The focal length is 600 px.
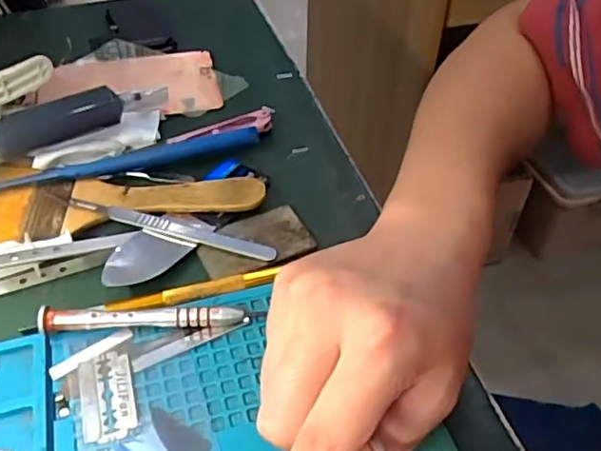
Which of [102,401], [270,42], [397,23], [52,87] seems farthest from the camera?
[397,23]

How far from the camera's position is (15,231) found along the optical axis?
320 mm

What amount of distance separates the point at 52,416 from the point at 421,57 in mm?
811

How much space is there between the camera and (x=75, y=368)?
26.4 cm

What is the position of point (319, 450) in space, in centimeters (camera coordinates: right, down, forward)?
(0.6, 7.6, 20.1)

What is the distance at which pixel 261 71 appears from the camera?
436mm

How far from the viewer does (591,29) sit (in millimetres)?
342

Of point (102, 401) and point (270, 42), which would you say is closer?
point (102, 401)

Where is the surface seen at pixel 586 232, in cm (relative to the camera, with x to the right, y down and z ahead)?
(60.9, 1.5, 129.2)

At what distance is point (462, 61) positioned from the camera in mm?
396

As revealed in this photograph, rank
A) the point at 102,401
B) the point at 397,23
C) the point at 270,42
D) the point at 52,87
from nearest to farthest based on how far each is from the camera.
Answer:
1. the point at 102,401
2. the point at 52,87
3. the point at 270,42
4. the point at 397,23

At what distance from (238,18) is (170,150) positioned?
0.196m

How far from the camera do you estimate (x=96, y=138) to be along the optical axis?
1.180 feet

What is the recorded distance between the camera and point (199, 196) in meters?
0.335

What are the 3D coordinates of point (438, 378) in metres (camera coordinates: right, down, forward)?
(0.053, 0.058, 0.229)

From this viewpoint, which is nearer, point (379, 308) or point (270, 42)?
point (379, 308)

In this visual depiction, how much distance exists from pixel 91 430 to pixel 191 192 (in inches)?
5.53

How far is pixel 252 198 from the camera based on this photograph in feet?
1.092

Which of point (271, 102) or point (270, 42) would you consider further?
point (270, 42)

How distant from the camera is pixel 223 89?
417mm

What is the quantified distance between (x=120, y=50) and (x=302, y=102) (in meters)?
0.145

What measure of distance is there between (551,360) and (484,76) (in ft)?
3.092

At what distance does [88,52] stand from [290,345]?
31.5 centimetres
